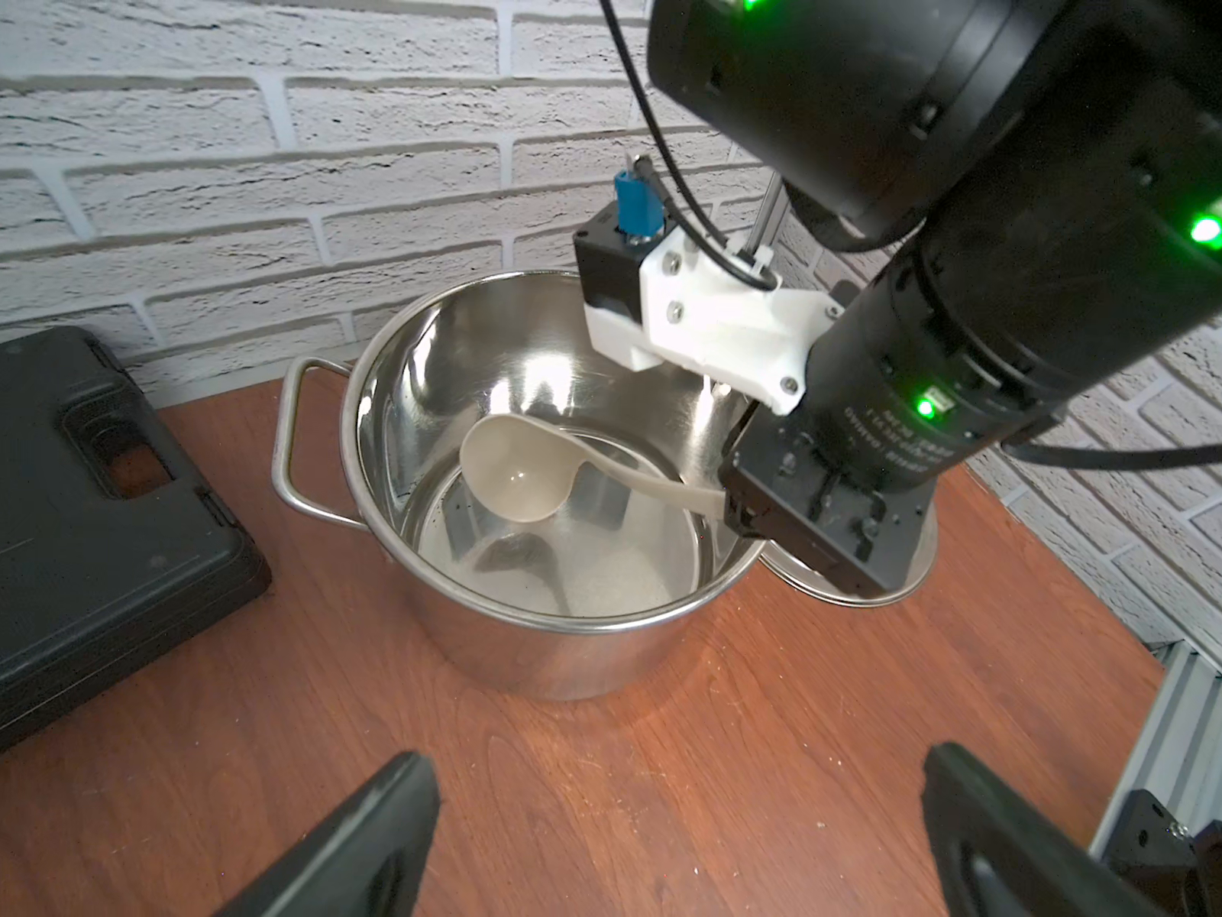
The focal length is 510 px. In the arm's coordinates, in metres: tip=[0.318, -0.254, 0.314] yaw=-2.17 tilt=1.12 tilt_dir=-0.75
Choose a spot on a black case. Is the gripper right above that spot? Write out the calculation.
Black case: pixel (101, 571)
Spot straight below the gripper: (551, 843)
Offset right in the picture ≈ -0.276 m
Offset up in the picture ≈ 0.118 m
Picture right, in the arm's axes = (cos(yaw), sin(yaw)) = (cos(-2.17), sin(-2.17)) = (-0.564, -0.826)
Picture up, in the arm's axes = (-sin(yaw), cos(yaw)) = (0.826, -0.564)
Move = offset right × picture right + offset up × picture up = -0.276 × (-0.564, -0.826) + 0.118 × (0.826, -0.564) = (0.253, 0.161) m
New position = tip + move = (0.318, -0.254) + (0.253, 0.161) = (0.571, -0.093) m
Length of the move = √(0.253² + 0.161²) = 0.300 m
Lined up (within 0.02 m)? 0.300 ≥ 0.02, so no
